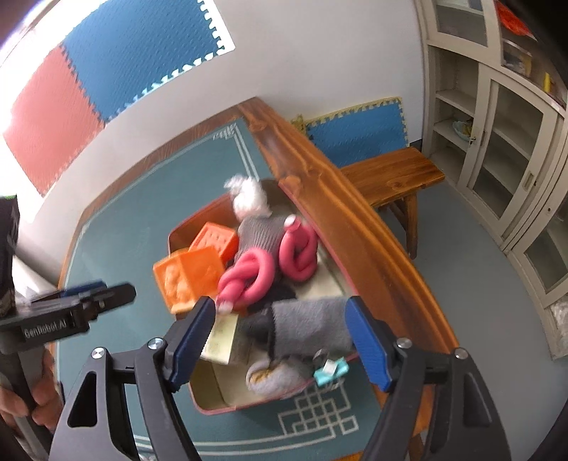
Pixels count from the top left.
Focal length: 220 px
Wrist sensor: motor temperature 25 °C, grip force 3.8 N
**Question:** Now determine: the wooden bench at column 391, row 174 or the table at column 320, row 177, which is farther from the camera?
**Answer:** The wooden bench

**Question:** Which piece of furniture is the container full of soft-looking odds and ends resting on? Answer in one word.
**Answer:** Table

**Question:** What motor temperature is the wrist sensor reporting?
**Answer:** The motor temperature is 25 °C.

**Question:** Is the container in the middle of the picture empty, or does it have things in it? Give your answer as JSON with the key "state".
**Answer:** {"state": "has things in it"}

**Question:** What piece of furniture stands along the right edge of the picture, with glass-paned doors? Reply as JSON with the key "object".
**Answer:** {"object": "cabinet"}

